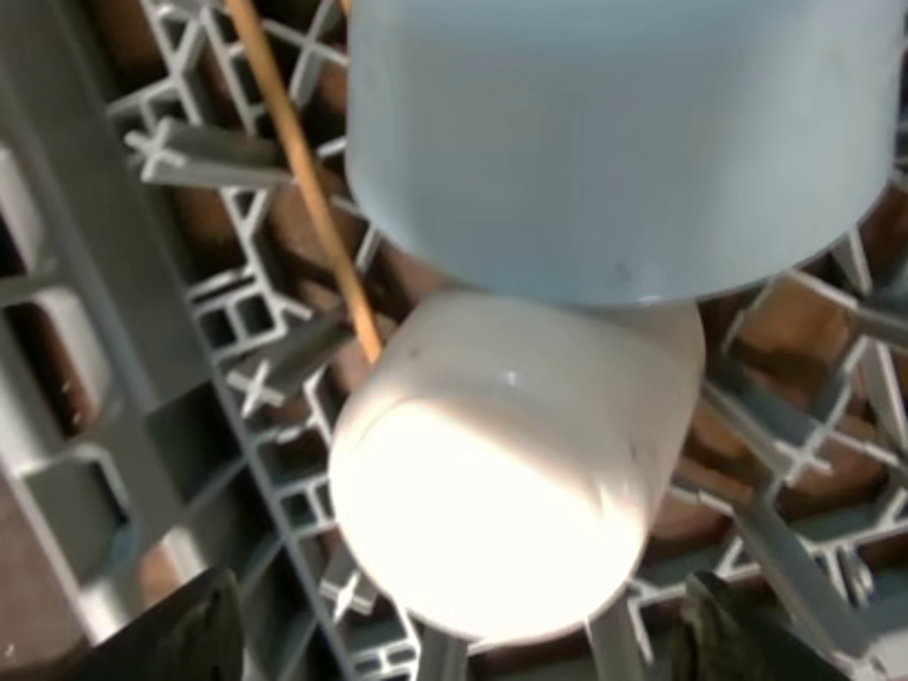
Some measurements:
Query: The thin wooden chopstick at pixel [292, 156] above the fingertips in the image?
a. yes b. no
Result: a.
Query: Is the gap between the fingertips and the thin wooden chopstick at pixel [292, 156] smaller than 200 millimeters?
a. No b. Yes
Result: b.
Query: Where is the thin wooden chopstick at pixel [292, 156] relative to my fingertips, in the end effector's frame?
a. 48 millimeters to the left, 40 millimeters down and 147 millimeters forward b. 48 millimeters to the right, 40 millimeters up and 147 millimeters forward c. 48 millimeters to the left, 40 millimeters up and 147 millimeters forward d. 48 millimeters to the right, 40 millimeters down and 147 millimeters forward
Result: c.
